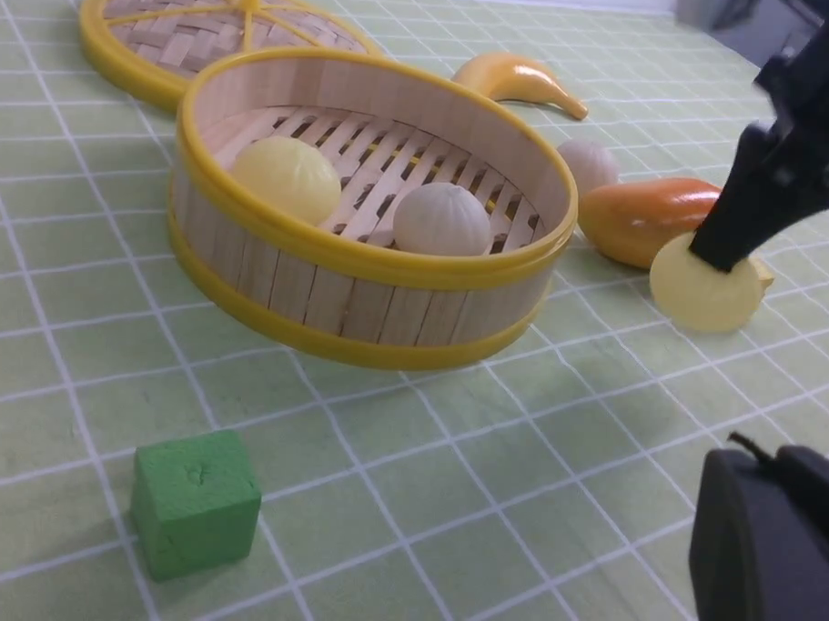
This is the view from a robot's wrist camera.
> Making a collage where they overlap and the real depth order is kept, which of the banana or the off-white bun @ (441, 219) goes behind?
The banana.
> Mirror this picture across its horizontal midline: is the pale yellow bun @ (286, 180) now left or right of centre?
Left.
